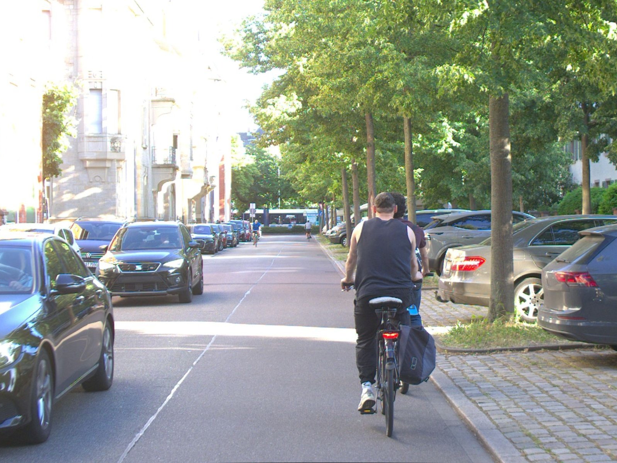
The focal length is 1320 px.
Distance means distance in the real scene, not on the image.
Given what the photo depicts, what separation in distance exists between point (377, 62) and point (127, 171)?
34.5m

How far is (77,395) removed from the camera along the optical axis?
33.2ft

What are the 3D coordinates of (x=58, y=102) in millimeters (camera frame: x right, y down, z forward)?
(-9094, -4659, 48199)

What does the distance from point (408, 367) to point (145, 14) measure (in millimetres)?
58047

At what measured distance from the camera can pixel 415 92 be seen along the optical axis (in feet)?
92.6

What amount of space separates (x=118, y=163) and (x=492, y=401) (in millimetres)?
49096

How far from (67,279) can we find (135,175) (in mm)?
51238

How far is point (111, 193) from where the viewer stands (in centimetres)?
5910

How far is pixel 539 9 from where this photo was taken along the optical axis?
1466 centimetres

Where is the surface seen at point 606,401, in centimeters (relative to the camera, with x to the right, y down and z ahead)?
(243, 137, 1078)

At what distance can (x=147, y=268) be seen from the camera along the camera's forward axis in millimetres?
24414

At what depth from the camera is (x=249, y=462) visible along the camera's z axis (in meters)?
8.39

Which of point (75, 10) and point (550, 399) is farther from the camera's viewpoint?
point (75, 10)

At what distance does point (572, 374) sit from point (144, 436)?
4.81 meters

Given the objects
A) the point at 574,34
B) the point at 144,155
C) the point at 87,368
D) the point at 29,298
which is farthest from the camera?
the point at 144,155

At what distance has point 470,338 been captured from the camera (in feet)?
50.5

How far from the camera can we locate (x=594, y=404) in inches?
416

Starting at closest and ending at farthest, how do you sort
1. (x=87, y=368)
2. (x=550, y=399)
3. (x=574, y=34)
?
(x=87, y=368)
(x=550, y=399)
(x=574, y=34)

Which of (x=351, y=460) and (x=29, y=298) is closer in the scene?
(x=351, y=460)

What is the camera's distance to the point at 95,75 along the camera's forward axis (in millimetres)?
58682

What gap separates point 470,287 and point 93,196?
140ft

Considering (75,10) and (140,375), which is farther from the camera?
(75,10)

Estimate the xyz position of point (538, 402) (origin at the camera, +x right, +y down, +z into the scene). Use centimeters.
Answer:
(188, 139, 1078)
